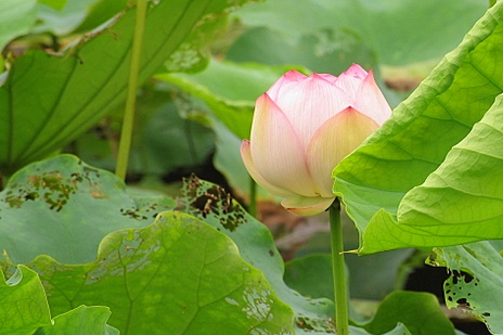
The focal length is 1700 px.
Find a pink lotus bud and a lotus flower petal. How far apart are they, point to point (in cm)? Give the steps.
Pink lotus bud: at (310, 133), depth ≈ 154.3 cm
Lotus flower petal: at (278, 151), depth ≈ 155.1 cm
Gap in the image plane ≈ 3.4 cm
Depth gap = 155.1 - 154.3 = 0.8 cm
Straight-line distance = sqrt(gap in the image plane^2 + depth gap^2) = sqrt(3.4^2 + 0.8^2) = 3.5 cm
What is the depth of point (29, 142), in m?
2.256
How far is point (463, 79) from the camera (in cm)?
146.7
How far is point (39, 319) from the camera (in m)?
1.471
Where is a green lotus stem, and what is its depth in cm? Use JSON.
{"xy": [342, 307], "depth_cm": 158.3}
